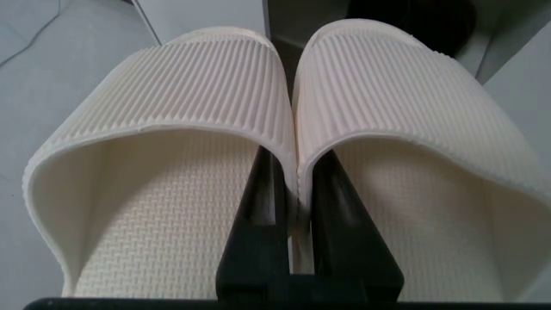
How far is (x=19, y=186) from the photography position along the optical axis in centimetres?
81.5

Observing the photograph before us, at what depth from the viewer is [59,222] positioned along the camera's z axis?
0.169 m

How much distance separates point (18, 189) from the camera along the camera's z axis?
0.813m

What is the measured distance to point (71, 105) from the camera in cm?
96.1

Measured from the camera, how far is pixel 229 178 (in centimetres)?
22.6

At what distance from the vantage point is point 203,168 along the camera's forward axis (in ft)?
0.743

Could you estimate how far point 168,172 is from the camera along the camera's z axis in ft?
0.714

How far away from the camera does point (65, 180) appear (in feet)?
0.551
